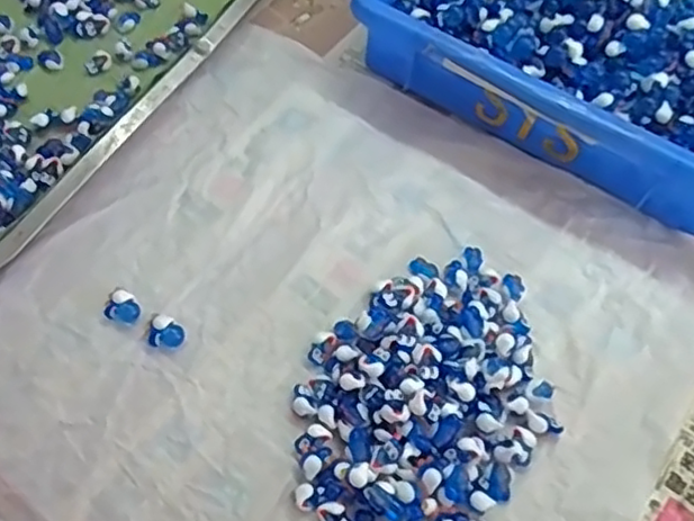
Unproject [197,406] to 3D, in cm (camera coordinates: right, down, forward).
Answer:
(-7.7, 7.5, 34.8)

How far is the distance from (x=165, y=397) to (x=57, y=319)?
7.6cm

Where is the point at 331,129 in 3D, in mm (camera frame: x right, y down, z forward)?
(-13, -81, 441)

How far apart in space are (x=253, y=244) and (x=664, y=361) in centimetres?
21.8

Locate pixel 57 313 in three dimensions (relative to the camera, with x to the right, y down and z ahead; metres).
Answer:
(-0.159, 0.029, 0.361)

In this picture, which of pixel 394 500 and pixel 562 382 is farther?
pixel 562 382

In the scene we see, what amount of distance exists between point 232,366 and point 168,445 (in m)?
0.053

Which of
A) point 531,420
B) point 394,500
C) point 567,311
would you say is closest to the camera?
point 394,500

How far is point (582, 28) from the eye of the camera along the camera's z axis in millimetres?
431

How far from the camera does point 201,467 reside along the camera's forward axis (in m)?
0.333

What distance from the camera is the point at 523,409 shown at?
0.362m

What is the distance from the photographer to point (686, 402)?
37.9 centimetres

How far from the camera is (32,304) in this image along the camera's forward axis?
14.16 inches

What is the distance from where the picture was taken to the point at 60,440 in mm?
328

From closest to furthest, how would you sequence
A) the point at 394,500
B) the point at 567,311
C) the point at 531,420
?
the point at 394,500 → the point at 531,420 → the point at 567,311

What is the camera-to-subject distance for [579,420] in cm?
37.3

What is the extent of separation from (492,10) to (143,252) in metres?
0.247

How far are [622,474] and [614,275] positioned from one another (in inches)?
4.25

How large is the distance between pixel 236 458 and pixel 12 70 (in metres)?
0.289

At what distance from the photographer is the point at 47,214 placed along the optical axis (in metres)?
0.369

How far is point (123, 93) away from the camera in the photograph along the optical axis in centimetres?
42.4

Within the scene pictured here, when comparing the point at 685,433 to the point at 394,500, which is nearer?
the point at 394,500
